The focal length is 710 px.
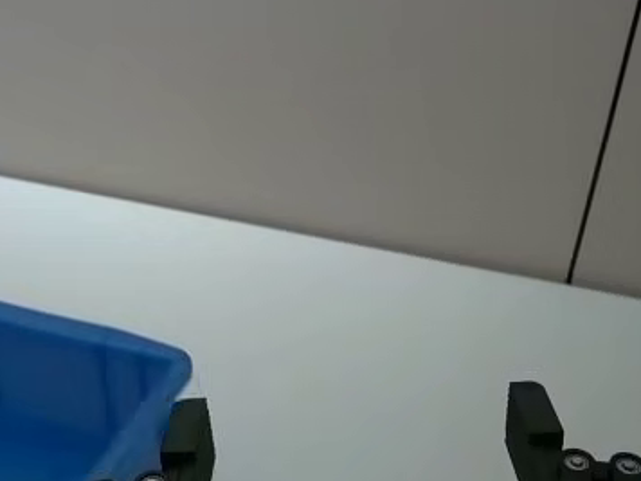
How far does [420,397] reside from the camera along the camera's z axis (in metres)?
0.447

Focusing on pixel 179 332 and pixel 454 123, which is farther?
pixel 454 123

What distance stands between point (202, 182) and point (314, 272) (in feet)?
0.468

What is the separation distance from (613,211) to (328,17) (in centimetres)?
25.9

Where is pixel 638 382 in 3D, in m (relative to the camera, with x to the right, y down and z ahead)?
(0.209, 0.094, 0.461)

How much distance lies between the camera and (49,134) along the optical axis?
647 millimetres

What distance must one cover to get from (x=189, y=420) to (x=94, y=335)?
0.234 meters

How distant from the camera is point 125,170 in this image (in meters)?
0.642

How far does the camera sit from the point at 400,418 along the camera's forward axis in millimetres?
432

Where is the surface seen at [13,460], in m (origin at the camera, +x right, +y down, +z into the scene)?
(-0.166, 0.119, 0.387)

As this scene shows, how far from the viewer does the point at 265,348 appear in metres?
0.483

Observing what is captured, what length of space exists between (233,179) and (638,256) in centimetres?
33.6

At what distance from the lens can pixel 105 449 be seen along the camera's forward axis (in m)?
0.396

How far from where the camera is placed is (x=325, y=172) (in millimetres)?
586

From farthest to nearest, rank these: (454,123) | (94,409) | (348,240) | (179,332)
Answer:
(348,240) > (454,123) > (179,332) > (94,409)

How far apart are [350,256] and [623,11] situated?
10.56 inches

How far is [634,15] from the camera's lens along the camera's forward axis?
1.515ft

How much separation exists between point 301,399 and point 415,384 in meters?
0.074

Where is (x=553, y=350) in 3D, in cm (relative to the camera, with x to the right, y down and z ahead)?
(16.1, 7.6, 48.5)

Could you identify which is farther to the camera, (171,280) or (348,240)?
(348,240)

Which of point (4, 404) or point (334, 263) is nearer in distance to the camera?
point (4, 404)

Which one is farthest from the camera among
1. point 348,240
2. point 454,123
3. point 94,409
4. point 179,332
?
point 348,240

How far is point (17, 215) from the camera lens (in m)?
0.611
